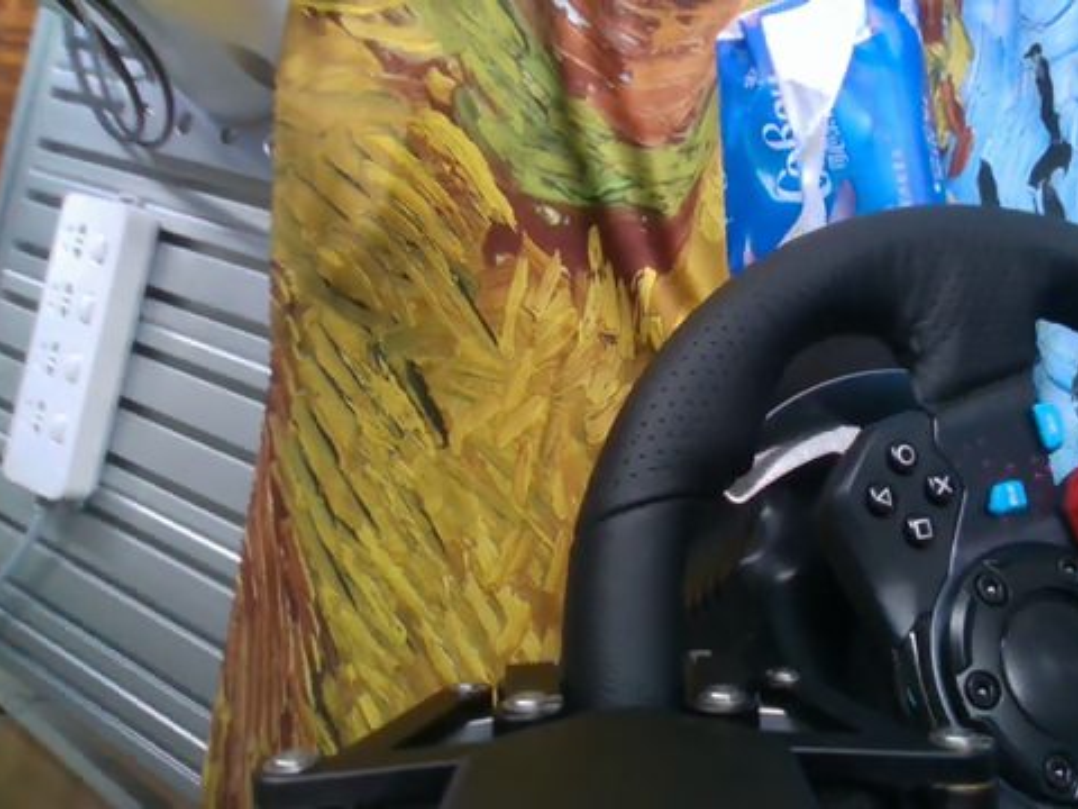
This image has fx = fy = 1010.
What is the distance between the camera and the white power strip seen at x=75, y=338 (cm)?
That's 65.8 cm.

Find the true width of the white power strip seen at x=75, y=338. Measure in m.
About 0.065 m, judging by the image.

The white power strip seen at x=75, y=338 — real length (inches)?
About 7.8 in, I think.

